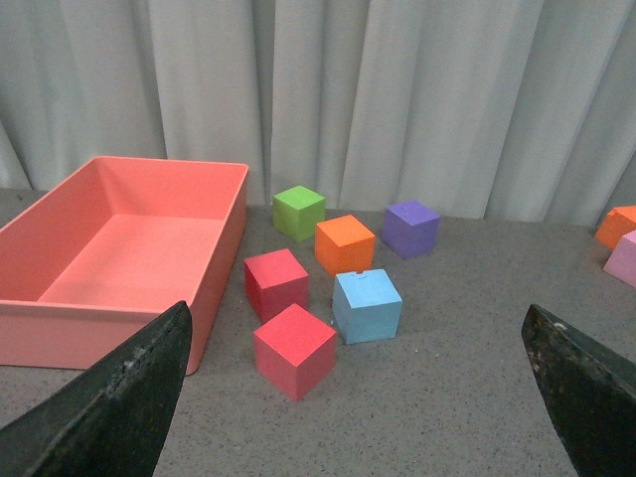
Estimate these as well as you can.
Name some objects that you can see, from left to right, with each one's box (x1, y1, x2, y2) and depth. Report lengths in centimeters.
pink plastic bin: [0, 157, 248, 374]; 60.9 cm
gray curtain: [0, 0, 636, 225]; 61.2 cm
red cube: [244, 248, 309, 324]; 45.5 cm
red cube: [253, 304, 336, 401]; 37.3 cm
green cube: [273, 186, 326, 242]; 60.2 cm
orange cube: [315, 215, 375, 277]; 52.3 cm
light blue cube: [333, 269, 402, 345]; 43.0 cm
purple cube: [382, 200, 440, 258]; 57.9 cm
orange cube: [595, 206, 636, 250]; 64.3 cm
pink cube: [603, 231, 636, 287]; 58.9 cm

